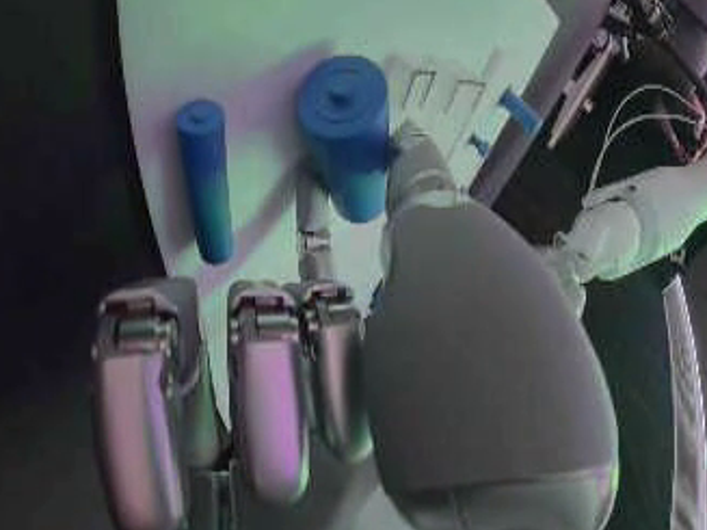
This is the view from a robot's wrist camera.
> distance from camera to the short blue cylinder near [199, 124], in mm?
Its depth is about 68 millimetres.
